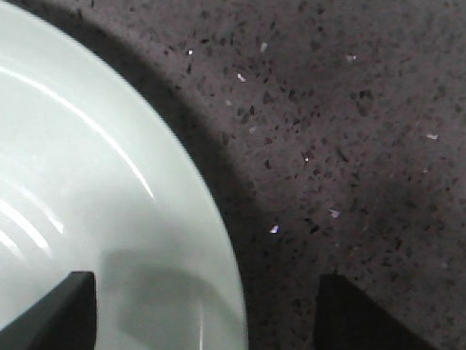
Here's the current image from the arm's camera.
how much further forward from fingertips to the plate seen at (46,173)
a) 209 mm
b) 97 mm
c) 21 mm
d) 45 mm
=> c)
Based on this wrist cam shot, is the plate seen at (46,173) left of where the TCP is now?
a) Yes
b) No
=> a)
